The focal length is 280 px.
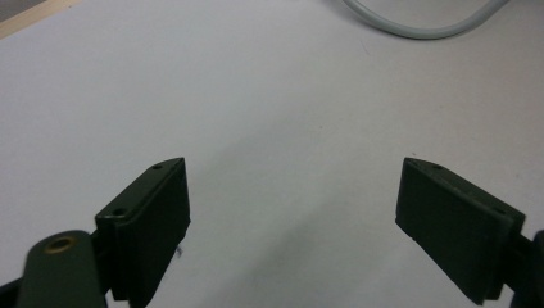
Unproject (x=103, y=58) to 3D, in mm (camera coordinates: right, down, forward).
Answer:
(-157, -89, 258)

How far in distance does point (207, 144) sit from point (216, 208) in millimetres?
48

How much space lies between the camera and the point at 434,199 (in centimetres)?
8.0

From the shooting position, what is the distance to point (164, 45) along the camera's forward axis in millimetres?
254

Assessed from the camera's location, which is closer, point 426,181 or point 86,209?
point 426,181

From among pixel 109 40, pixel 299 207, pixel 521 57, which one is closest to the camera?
pixel 299 207

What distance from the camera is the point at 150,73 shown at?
9.34 inches

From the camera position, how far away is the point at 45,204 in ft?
0.606

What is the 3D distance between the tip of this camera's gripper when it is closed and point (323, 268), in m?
0.062

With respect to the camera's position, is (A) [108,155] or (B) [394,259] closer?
(B) [394,259]

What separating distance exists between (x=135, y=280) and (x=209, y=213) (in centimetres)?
10.0

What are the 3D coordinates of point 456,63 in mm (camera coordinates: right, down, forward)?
(134, -66, 201)

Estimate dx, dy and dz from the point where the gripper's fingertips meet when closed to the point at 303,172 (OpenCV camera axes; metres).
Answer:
(0.010, 0.004, 0.059)

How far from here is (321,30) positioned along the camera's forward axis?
9.36 inches

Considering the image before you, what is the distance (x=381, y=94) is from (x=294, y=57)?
2.97 inches

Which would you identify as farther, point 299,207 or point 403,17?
point 403,17

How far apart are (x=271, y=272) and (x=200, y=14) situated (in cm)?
24.5

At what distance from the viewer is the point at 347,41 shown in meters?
0.226

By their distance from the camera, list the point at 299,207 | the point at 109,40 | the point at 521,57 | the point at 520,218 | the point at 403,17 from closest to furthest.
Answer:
the point at 520,218 < the point at 299,207 < the point at 521,57 < the point at 403,17 < the point at 109,40

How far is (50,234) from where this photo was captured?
0.569 ft

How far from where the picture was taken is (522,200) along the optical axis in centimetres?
14.7

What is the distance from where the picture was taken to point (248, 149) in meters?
0.186

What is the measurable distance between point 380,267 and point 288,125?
10.3cm

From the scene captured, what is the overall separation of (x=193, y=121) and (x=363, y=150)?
121 mm

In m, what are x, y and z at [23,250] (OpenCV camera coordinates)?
(-0.153, 0.059, 0.170)

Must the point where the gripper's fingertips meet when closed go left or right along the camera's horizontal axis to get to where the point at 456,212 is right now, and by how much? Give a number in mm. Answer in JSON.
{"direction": "right", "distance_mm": 39}

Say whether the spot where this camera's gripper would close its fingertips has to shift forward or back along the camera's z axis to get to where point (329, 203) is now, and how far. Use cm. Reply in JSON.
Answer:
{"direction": "forward", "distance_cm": 4.7}
